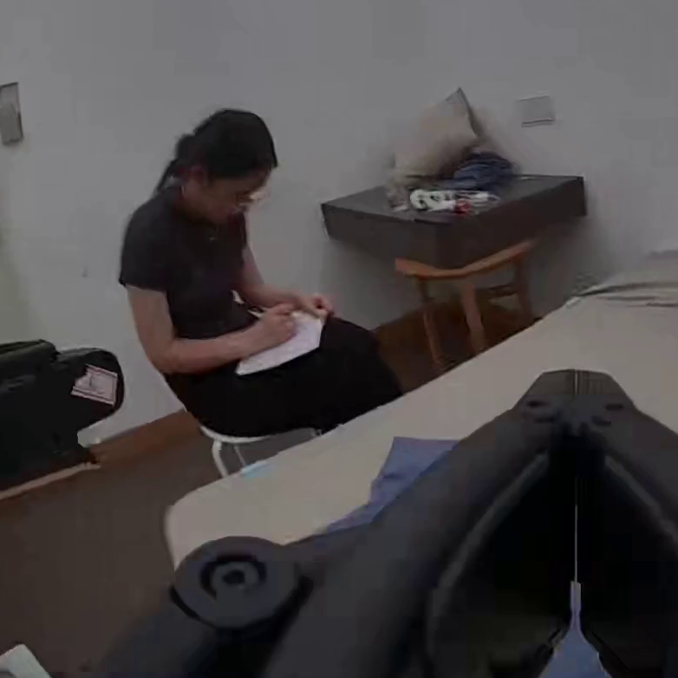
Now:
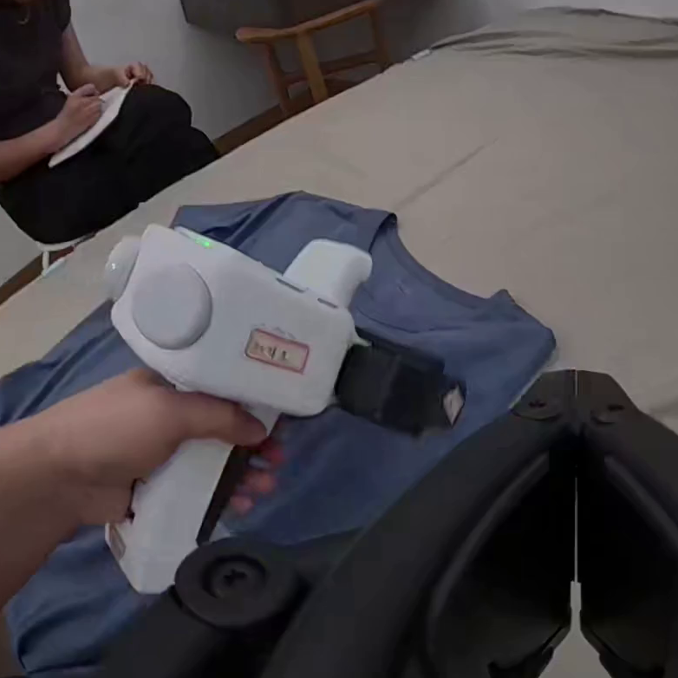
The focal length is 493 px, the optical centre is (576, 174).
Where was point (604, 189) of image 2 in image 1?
out of view
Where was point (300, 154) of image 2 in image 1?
[496, 399]
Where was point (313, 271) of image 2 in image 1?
hidden
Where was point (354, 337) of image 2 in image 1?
hidden
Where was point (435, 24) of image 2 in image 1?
[565, 258]
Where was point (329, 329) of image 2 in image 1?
hidden
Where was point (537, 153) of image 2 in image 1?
out of view
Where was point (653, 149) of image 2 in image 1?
out of view
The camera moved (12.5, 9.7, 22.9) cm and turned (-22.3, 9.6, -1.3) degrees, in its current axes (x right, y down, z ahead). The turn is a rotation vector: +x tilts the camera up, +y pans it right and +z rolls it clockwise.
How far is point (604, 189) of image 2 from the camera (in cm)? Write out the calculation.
In image 1: out of view, so can't triangulate
Depth ≈ 57.2 cm
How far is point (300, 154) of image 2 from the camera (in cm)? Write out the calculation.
In image 1: (496, 399)
Lens distortion: too large to triangulate
Depth ≈ 69.8 cm
